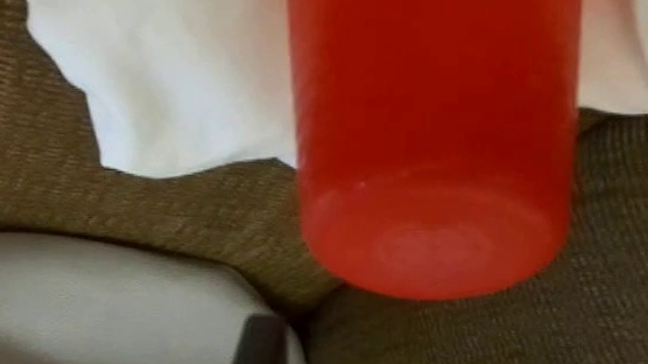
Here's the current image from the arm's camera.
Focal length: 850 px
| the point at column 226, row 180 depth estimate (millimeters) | 359 |
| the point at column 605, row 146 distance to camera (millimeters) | 370 |
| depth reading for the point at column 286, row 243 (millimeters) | 428 |
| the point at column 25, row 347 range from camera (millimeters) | 355 |
